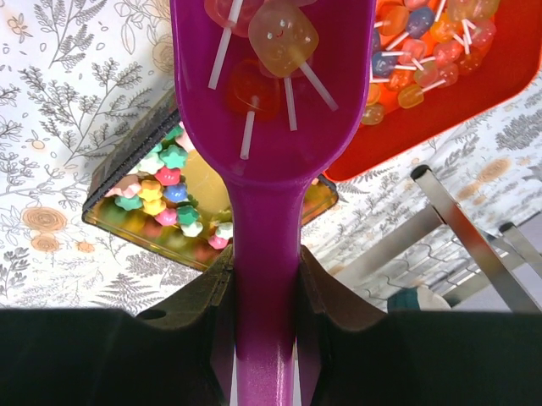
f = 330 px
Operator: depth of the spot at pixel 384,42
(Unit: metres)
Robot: 0.265
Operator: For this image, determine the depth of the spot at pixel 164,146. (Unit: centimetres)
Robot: 28.8
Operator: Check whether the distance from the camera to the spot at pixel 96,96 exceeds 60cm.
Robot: No
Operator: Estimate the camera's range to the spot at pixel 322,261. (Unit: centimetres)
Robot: 50.6
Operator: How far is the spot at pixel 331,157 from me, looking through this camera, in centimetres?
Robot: 9.9
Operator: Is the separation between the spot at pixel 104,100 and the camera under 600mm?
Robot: Yes
